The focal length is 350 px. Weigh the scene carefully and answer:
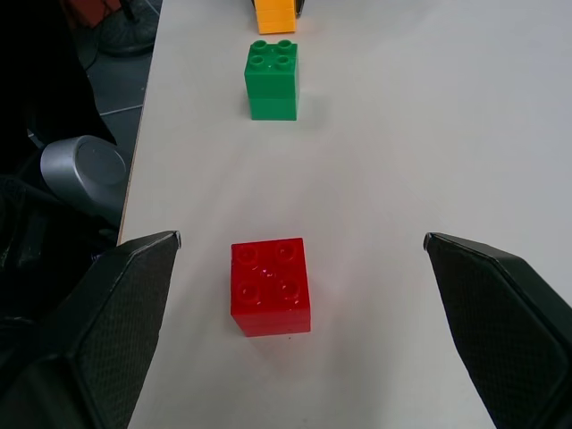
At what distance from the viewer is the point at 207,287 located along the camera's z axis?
176 mm

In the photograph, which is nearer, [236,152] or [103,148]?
[236,152]

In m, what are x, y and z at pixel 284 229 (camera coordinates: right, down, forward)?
(0.002, 0.008, 0.191)

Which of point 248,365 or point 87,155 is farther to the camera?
point 87,155

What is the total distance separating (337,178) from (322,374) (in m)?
0.109

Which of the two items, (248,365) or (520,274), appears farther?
(248,365)

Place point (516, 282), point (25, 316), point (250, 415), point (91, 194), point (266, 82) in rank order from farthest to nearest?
point (91, 194), point (25, 316), point (266, 82), point (250, 415), point (516, 282)

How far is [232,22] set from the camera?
312mm

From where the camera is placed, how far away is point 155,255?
0.280 feet

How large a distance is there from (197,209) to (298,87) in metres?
0.110

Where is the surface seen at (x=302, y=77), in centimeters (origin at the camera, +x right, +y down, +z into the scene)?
(1.6, -10.3, 26.4)

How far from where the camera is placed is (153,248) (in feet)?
0.274

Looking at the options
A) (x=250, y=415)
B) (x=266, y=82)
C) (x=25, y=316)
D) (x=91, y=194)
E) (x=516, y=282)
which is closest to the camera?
(x=516, y=282)

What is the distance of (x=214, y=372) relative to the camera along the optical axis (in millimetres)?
152

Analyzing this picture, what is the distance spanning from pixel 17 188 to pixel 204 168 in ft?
0.663

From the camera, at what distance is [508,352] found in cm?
6.7

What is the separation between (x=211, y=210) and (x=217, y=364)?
0.085 m

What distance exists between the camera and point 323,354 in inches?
6.05

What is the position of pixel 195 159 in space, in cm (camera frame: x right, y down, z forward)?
(-5.5, -3.5, 22.7)

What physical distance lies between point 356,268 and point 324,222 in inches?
1.25

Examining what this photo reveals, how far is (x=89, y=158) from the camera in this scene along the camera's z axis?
38.6 cm

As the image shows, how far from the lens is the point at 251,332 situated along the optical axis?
0.500 ft

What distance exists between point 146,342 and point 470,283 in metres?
0.074
